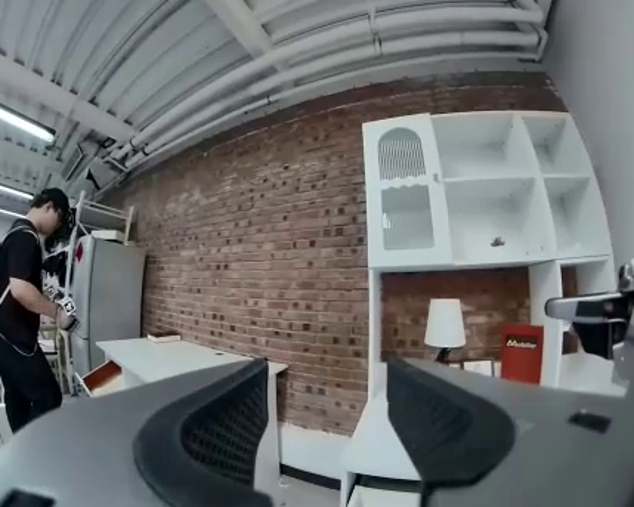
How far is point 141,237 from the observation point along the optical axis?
2.12 metres

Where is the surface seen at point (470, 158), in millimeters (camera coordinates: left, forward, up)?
(-770, 935, 480)

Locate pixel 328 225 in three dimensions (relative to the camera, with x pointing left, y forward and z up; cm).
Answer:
(-6.6, 126.5, 16.0)

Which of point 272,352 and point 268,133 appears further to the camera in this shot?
point 268,133

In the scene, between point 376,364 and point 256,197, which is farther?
point 256,197

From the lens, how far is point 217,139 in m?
1.83

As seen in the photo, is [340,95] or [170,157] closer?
[340,95]

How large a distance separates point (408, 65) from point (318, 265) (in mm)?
1381

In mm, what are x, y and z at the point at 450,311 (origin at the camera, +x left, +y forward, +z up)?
(-495, 745, -219)

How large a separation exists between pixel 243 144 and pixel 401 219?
1.48 m

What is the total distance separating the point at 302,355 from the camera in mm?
1207

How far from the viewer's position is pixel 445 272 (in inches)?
38.65

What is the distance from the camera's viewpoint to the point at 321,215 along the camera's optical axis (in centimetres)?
129.4

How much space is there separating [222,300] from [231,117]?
141.7 centimetres

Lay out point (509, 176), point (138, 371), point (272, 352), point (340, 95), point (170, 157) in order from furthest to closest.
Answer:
point (170, 157)
point (340, 95)
point (272, 352)
point (138, 371)
point (509, 176)

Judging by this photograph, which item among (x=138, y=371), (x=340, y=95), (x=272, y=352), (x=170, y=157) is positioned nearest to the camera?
(x=138, y=371)

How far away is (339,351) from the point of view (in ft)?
3.71

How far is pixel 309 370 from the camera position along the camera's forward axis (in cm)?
117.7

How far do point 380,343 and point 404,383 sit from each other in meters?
1.03

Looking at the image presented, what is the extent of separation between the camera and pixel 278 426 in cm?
116.5

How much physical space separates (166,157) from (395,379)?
9.718 ft

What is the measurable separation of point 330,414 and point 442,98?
199.9cm

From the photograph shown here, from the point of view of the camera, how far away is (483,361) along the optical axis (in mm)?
780
